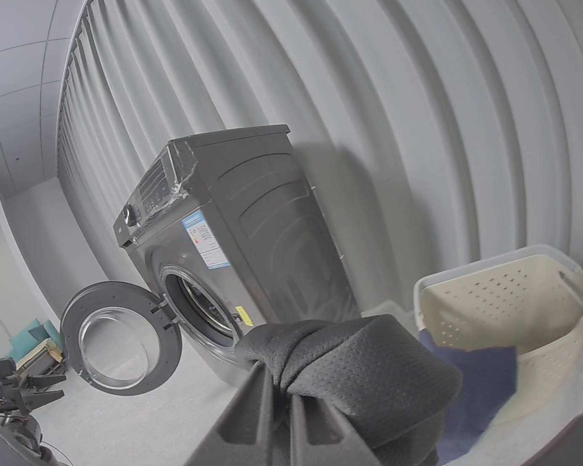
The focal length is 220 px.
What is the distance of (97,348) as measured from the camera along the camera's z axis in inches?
20.77

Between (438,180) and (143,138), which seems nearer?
(438,180)

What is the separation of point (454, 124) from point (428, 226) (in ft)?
1.18

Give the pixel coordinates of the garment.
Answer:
(279, 381)

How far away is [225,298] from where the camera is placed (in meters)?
0.45

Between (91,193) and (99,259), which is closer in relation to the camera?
(91,193)

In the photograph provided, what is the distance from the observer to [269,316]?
405 mm

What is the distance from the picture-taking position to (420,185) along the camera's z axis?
687 mm

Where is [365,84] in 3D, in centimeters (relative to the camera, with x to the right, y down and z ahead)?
(24.5, -48.5, 62.0)

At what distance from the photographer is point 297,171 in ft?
2.01

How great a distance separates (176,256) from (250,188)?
23.7cm

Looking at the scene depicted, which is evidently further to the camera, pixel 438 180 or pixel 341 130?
pixel 341 130

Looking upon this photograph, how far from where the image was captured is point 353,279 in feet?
2.90

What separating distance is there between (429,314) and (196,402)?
100.9 centimetres

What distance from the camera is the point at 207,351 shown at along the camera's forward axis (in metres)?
0.69

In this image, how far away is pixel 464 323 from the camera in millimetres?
479

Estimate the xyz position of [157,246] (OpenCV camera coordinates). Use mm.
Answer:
(-342, 32, 498)

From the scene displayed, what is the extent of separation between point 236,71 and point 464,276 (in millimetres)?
1037
